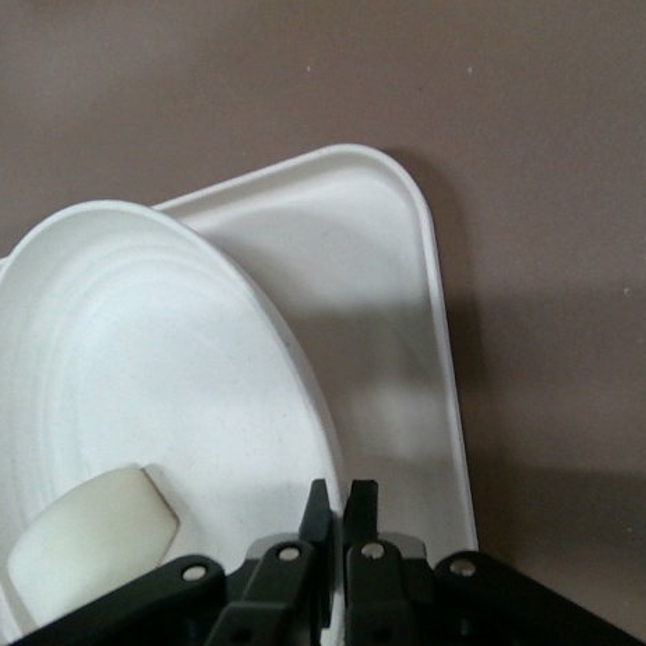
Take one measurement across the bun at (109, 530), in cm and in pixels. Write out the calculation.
Physical size ~ 6.8 cm
Edge pixels: (12, 581), (165, 501)
Size in the image = sqrt((165 - 12)**2 + (581 - 501)**2) = 173 px
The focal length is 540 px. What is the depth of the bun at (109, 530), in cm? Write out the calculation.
Depth = focal length * physical size / size in the image = 540 * 6.8 / 173 = 21.2 cm
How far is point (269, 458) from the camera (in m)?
0.184
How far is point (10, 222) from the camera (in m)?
0.296
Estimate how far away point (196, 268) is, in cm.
19.5
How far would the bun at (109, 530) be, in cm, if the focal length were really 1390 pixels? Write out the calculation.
Depth = focal length * physical size / size in the image = 1390 * 6.8 / 173 = 54.6 cm
